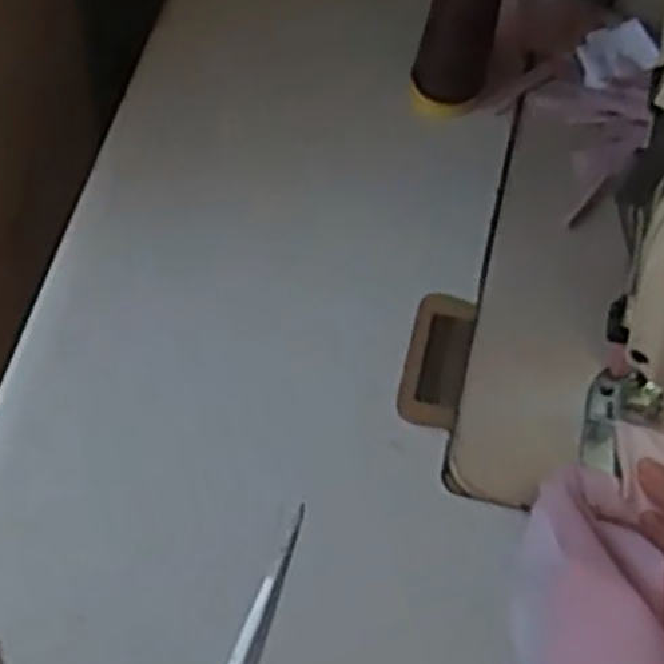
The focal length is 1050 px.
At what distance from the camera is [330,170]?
0.61 metres

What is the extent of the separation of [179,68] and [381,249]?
17.5cm

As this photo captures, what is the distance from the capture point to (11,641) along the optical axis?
445mm

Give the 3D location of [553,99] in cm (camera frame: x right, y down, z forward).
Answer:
(12.4, -13.0, 63.8)

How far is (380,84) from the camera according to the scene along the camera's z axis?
2.101 ft

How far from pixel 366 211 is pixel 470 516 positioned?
188 mm

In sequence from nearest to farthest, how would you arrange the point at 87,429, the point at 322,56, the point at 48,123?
the point at 87,429 → the point at 322,56 → the point at 48,123

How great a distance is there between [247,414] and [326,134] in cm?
18.7

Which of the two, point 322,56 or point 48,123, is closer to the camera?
point 322,56

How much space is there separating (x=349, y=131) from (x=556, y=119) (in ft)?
0.38

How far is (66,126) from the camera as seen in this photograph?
88.2 centimetres

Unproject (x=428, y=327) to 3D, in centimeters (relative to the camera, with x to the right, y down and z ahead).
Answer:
(4.9, -0.1, 55.6)

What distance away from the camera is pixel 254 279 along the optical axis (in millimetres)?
569

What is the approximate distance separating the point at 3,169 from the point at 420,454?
0.41m

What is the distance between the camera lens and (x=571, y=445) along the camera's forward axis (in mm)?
522

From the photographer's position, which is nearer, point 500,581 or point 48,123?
point 500,581

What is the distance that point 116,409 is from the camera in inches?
20.49

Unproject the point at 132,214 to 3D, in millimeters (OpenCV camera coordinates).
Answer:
(-110, -64, 583)

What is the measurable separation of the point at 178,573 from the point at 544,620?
165 mm

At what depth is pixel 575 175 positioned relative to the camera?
59.8 centimetres

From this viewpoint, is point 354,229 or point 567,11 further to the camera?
point 567,11

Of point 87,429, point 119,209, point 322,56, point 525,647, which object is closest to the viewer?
point 525,647

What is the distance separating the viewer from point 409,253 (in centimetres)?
58.1
